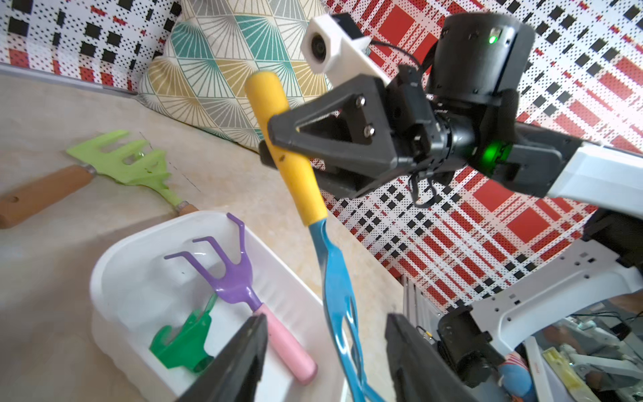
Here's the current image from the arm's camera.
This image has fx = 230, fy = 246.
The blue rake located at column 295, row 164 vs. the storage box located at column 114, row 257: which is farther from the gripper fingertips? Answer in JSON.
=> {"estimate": "storage box"}
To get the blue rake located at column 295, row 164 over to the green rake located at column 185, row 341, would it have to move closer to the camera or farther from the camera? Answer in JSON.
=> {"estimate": "farther"}
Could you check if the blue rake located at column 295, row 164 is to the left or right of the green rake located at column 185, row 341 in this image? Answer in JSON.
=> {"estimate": "right"}
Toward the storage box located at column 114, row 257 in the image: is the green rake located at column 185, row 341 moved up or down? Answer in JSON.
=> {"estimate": "up"}
